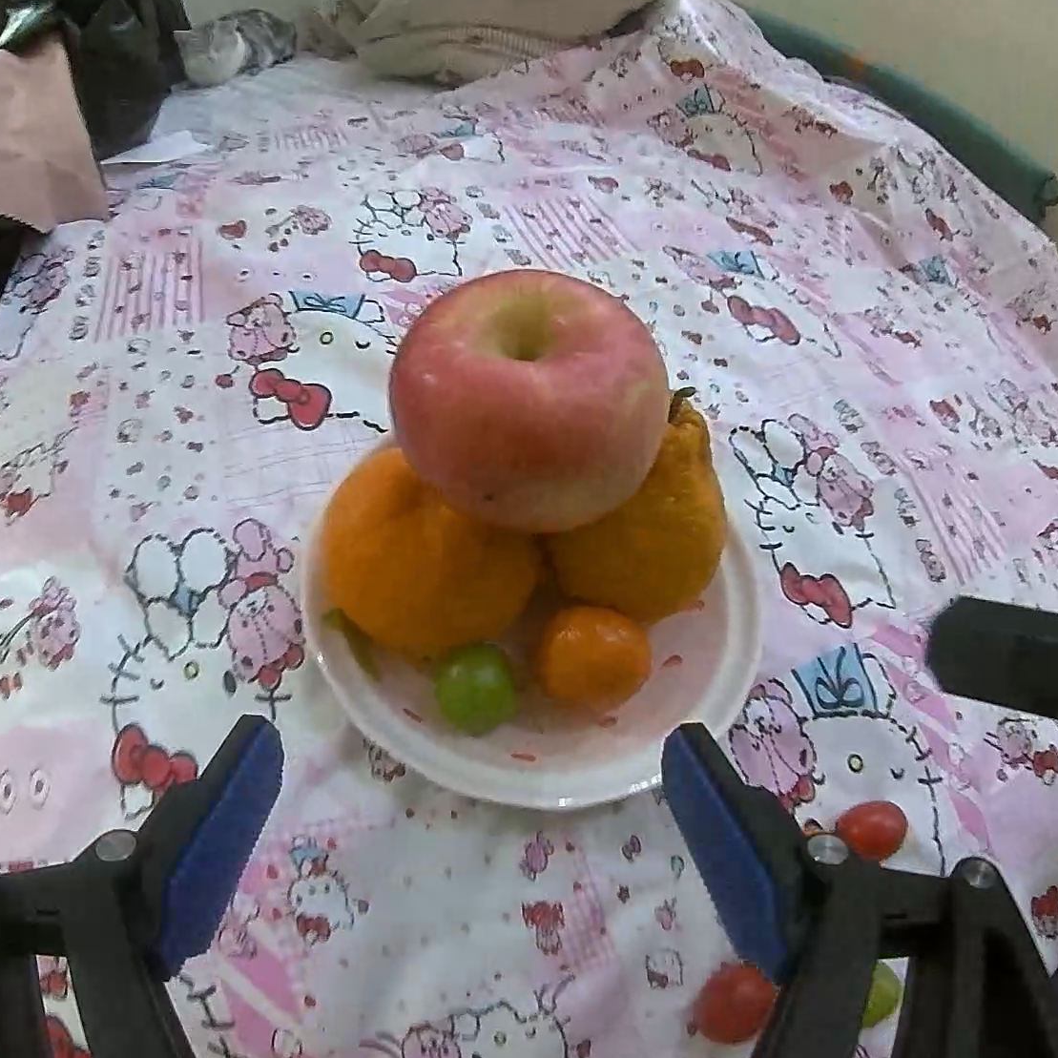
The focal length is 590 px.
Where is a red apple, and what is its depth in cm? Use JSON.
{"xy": [527, 389], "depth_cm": 13.9}
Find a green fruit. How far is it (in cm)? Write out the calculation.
Position in the image: (474, 682)
Edge pixels: (464, 647), (485, 733)
Size in the image = √((485 − 464)² + (733 − 647)²) = 89 px
True size ≈ 3.4 cm
Depth = focal length × true size / size in the image = 590 × 3.4 / 89 = 22.5 cm
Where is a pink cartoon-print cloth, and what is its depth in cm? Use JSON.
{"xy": [437, 992], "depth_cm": 17.1}
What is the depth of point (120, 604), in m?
0.236
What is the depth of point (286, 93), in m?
0.678
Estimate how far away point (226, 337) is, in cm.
32.6
